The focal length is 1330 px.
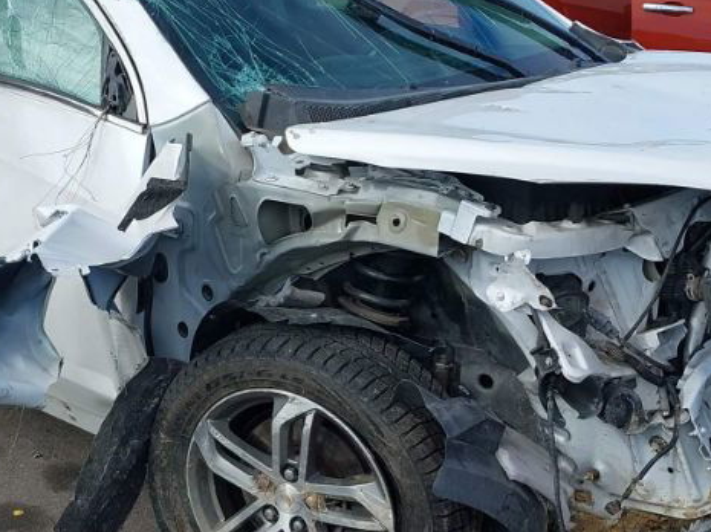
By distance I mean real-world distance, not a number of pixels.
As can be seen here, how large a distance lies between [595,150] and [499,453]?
27.7 inches

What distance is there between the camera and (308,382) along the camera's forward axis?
3.14 metres

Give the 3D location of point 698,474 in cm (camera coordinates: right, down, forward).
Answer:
(75, 46, 302)

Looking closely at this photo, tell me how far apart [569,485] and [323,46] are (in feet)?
4.76

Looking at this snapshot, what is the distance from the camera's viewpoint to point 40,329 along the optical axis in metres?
3.68

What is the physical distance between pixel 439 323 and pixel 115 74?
3.58ft

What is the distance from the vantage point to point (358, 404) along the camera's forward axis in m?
3.07

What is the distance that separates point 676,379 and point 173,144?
1301 millimetres

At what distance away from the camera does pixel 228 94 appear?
345 centimetres

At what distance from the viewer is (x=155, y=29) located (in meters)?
3.53

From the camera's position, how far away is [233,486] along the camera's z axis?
3.50 metres

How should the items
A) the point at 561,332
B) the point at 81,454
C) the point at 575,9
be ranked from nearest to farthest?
the point at 561,332, the point at 81,454, the point at 575,9

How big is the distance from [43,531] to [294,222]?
52.6 inches

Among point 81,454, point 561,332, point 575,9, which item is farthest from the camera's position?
point 575,9

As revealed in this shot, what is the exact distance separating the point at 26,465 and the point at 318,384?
5.22 ft

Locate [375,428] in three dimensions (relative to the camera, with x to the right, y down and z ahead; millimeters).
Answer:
(43, 372, 3062)

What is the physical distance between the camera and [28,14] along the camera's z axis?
3.79m

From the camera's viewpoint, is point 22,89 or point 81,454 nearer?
point 22,89

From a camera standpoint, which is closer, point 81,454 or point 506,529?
point 506,529

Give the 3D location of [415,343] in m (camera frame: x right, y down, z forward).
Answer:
(0.14, 0.19, 3.24)

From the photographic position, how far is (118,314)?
3.47 metres

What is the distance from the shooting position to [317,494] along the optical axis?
3271mm

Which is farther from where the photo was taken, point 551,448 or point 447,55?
point 447,55
